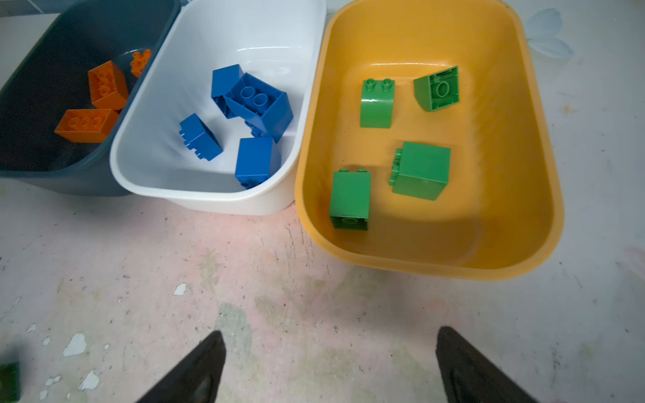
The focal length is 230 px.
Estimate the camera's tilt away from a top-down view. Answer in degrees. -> 25
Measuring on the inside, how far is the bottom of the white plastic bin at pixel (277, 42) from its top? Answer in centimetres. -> 6
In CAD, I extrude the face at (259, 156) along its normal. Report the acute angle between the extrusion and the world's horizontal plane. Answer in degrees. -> 86
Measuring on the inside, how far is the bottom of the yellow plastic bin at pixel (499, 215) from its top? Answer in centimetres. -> 6
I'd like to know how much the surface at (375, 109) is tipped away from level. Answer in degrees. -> 67
